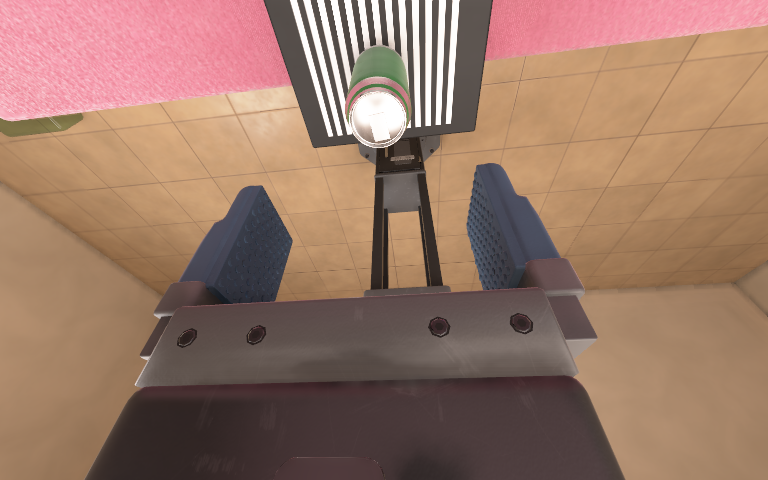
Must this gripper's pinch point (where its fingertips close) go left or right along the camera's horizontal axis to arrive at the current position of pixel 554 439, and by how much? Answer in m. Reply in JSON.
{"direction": "right", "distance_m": 0.034}

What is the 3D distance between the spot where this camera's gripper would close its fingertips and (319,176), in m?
1.392

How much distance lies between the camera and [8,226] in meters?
1.496

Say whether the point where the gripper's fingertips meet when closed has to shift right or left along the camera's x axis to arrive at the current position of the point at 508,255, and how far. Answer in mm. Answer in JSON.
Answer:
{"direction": "right", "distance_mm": 43}

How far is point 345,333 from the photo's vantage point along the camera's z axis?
0.063 metres

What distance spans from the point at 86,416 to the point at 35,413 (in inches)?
11.44

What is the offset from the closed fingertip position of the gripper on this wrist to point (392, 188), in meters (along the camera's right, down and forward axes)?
(0.034, -0.159, 0.798)

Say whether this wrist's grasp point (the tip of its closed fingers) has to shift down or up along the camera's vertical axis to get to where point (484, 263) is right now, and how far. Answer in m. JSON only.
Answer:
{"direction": "down", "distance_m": 0.025}

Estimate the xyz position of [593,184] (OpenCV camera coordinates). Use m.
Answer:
(1.125, -0.298, 1.473)

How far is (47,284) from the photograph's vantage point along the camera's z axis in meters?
1.639

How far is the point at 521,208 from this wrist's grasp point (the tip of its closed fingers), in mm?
65

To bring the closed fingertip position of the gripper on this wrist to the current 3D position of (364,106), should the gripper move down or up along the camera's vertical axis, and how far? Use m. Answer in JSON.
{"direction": "up", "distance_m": 0.093}

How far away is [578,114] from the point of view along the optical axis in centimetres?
119.5

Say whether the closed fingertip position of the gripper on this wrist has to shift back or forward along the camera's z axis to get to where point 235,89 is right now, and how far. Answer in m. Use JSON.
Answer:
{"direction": "forward", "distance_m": 0.306}

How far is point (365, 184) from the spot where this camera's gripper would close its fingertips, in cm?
138.4

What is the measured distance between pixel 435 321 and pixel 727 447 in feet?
8.890

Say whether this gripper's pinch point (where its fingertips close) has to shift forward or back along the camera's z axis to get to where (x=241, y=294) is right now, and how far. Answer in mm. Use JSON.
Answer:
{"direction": "back", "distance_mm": 30}

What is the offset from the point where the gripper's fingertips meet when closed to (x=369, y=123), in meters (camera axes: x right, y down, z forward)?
(-0.007, -0.084, 0.103)

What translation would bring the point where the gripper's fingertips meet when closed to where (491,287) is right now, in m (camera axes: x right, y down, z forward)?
(0.045, 0.033, -0.029)

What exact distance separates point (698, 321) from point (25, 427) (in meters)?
4.330
